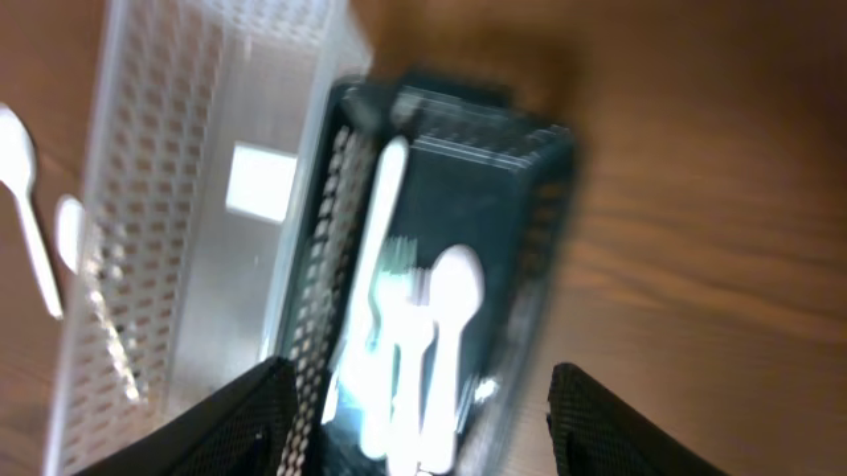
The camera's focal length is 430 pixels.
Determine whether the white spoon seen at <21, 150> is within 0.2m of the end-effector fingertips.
no
